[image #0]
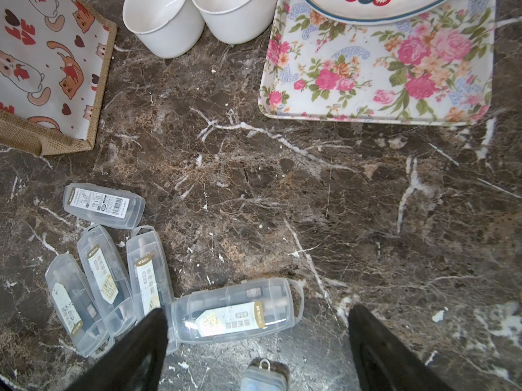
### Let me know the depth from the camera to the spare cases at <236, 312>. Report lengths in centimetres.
Roughly 21.6 centimetres.

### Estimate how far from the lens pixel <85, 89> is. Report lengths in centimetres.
Roughly 34.5 centimetres.

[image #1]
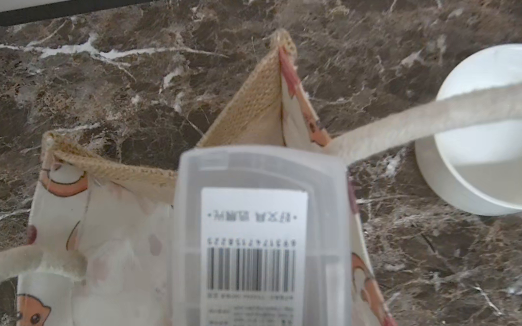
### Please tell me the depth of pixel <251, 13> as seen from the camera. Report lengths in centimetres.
Roughly 32.9 centimetres.

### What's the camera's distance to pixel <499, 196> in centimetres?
Roughly 24.1 centimetres.

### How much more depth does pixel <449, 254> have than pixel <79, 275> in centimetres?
Roughly 9.6 centimetres.

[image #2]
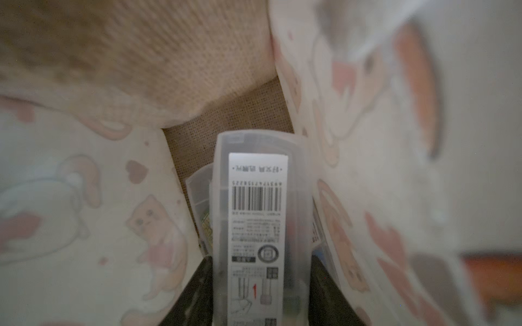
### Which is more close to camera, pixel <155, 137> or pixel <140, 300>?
Pixel <140, 300>.

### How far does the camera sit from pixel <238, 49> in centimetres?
Roughly 7.5 centimetres.

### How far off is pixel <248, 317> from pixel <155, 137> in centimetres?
Roughly 13.3 centimetres.

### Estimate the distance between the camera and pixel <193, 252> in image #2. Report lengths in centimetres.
Roughly 14.1 centimetres.

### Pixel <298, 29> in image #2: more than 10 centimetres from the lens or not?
Nope.

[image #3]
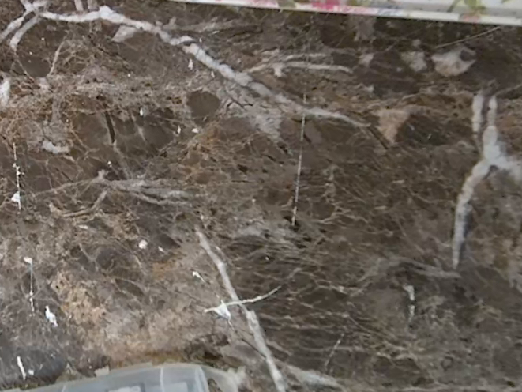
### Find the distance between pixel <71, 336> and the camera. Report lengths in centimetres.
Roughly 25.0 centimetres.

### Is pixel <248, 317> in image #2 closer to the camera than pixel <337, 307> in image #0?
Yep.

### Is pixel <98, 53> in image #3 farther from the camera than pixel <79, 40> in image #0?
Nope.

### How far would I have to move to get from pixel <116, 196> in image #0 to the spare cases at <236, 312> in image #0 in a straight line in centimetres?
Roughly 21.0 centimetres.

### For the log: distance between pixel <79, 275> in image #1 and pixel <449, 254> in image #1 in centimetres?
Roughly 25.2 centimetres.

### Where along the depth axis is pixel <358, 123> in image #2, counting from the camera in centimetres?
Roughly 4.7 centimetres.

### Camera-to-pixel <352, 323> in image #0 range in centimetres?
Roughly 9.3 centimetres.

